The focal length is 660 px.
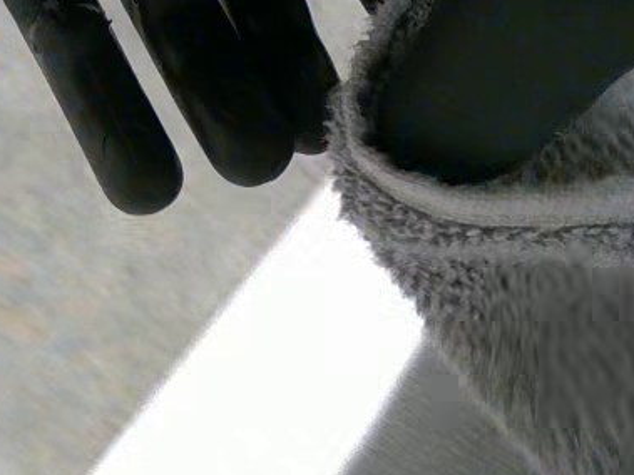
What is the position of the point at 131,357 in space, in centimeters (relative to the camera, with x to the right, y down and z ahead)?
(-18.7, 12.0, 67.3)

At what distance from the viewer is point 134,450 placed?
0.636 meters

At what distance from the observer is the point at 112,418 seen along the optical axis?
2.201 ft

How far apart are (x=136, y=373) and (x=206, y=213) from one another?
0.177 meters

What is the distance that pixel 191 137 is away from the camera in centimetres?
67.1

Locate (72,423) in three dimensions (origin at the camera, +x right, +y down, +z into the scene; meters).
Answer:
(-0.239, 0.182, 0.658)

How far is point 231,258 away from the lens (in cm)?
70.1

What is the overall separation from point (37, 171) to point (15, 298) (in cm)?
12.2

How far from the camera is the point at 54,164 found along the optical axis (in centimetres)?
62.9

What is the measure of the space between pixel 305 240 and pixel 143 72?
236 millimetres

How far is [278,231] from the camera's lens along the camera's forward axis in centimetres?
71.8

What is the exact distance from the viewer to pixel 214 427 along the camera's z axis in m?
0.570

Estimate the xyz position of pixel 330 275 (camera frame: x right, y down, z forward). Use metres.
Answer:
(0.013, 0.034, 0.610)

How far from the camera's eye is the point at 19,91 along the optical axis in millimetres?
612

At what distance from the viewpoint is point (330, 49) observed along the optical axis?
2.375 feet

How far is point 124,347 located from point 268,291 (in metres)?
0.155

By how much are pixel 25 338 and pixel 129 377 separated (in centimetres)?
10.6

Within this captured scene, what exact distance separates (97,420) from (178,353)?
0.099 m
